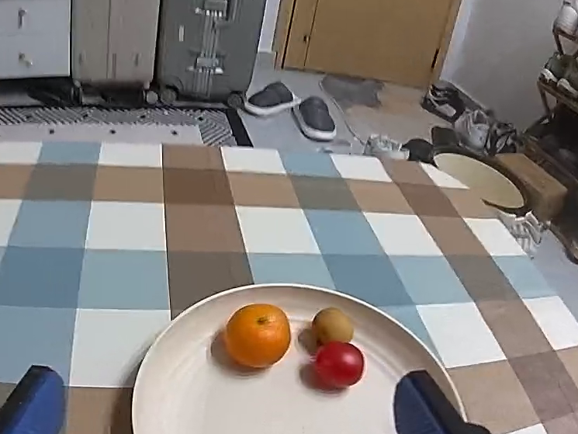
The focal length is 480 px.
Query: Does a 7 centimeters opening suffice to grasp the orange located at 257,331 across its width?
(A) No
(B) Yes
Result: B
